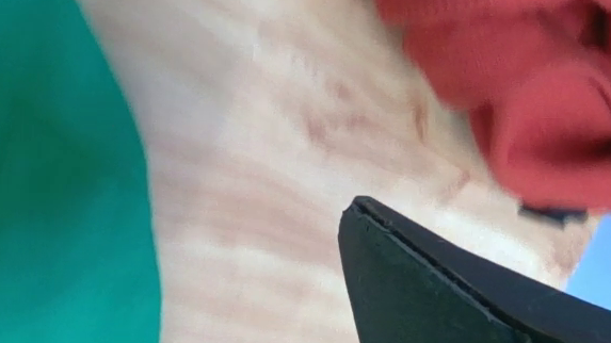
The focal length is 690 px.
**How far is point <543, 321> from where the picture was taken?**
about 3 in

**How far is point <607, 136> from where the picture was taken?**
about 11 in

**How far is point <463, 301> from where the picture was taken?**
about 4 in

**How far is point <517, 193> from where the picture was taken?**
about 10 in

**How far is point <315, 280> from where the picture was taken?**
about 10 in

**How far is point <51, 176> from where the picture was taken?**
about 7 in

